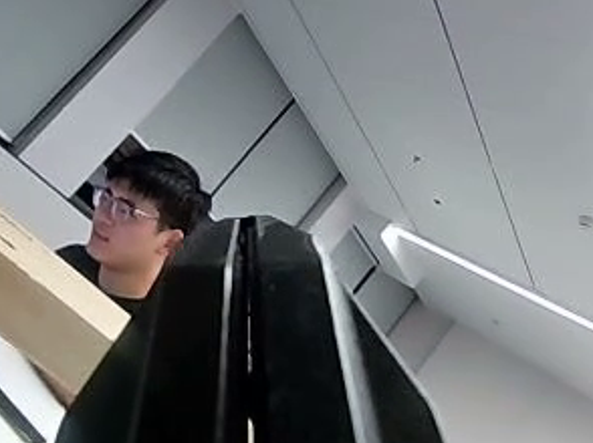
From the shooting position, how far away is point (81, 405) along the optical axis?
63 mm

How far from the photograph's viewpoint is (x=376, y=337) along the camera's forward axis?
0.229 ft

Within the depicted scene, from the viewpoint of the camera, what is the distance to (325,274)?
0.246ft

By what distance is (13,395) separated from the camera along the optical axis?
818 mm

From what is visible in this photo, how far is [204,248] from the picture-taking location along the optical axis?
0.263 feet

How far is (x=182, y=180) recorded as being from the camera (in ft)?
4.17

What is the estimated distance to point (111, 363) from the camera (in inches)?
2.59
